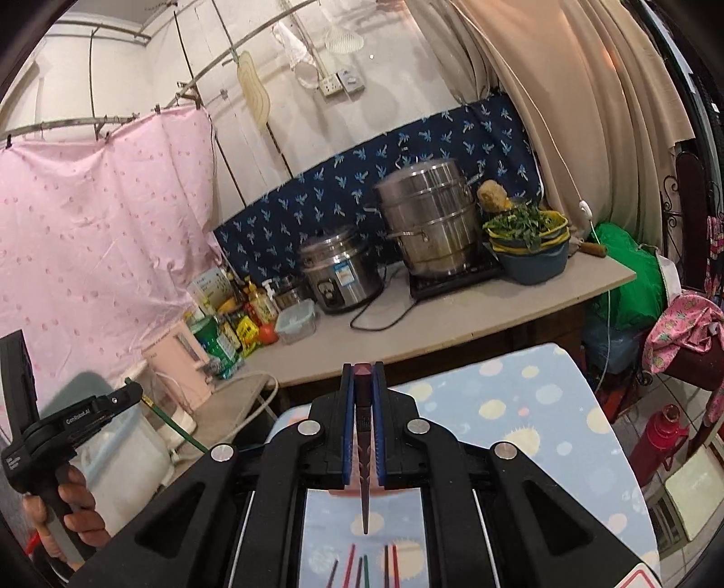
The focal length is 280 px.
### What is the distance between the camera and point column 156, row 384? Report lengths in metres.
It's about 0.676 metres away.

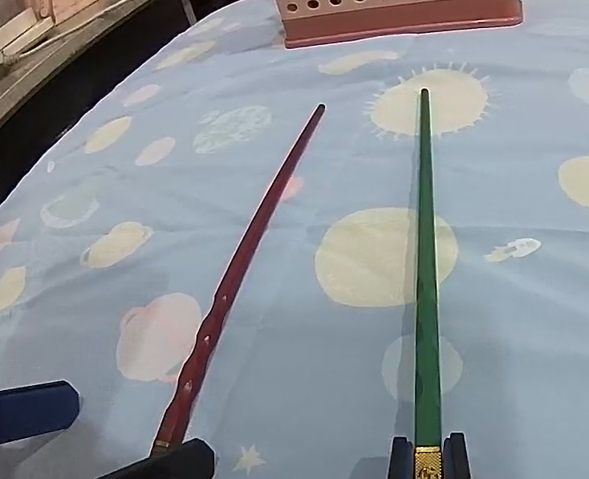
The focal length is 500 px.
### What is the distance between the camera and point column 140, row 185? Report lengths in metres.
It's about 0.289 metres away.

